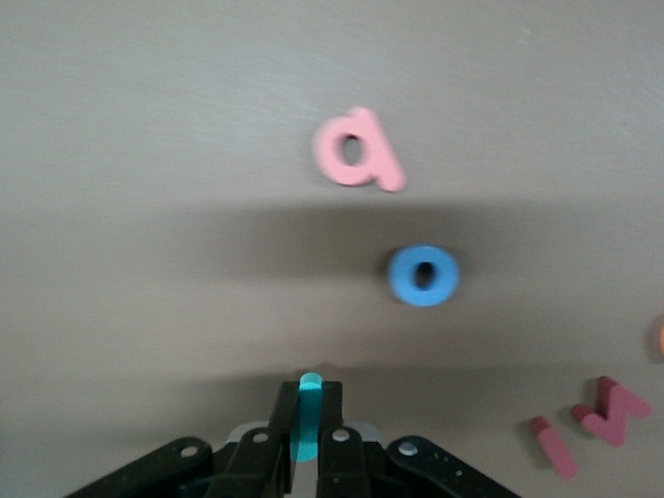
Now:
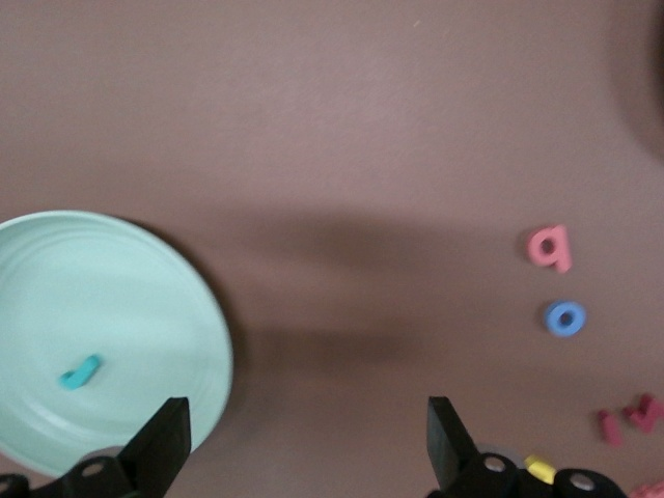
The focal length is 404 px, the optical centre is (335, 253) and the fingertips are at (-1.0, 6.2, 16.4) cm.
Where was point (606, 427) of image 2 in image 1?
[545, 445]
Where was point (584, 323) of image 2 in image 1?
[461, 278]
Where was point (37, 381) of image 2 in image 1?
out of view
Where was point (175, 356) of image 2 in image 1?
out of view
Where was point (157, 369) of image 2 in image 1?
out of view
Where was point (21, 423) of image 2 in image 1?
out of view
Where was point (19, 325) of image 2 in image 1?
out of view
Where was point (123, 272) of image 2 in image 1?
out of view
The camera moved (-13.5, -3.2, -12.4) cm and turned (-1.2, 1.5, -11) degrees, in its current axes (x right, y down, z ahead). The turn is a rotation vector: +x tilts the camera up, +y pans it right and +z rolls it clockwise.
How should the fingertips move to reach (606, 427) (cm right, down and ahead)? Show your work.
Match in image 1: (545, 445)
Lens distortion: small
With the camera's turn undone = (545, 445) rotated by (1.2, -1.5, 11) degrees = (491, 467)
Shift in x = 491 − 606 = -115 px
Pixels from centre = 491 − 335 = 156 px
Depth = (focal length × move right − pixels from centre × move ahead) ÷ shift = (404 × (-13.5) − 156 × (-12.4)) ÷ (-115) = (-5454 − (-1934.4)) ÷ (-115) = -3519.6 ÷ (-115) = 30.6 cm
Right of the camera ≈ 20.8 cm
Down from the camera ≈ 13.4 cm
From the fingertips = (right, down, depth) − fingertips = (20.8, 13.4, 30.6) − (-1.0, 6.2, 16.4) = (21.8, 7.2, 14.2) cm
Between the fingers? no
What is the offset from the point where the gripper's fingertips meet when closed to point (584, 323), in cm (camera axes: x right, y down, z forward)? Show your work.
Match in image 1: (461, 278)
Lens distortion: small
With the camera's turn undone = (461, 278) rotated by (1.2, -1.5, 11) degrees = (443, 292)
Shift in x = 443 − 584 = -141 px
Pixels from centre = 443 − 335 = 108 px
Depth = (focal length × move right − pixels from centre × move ahead) ÷ shift = (404 × (-13.5) − 108 × (-12.4)) ÷ (-141) = (-5454 − (-1339.2)) ÷ (-141) = -4114.8 ÷ (-141) = 29.2 cm
Right of the camera ≈ 18.3 cm
Down from the camera ≈ 5.1 cm
From the fingertips = (right, down, depth) − fingertips = (18.3, 5.1, 29.2) − (-1.0, 6.2, 16.4) = (19.3, -1.1, 12.8) cm
Between the fingers? no
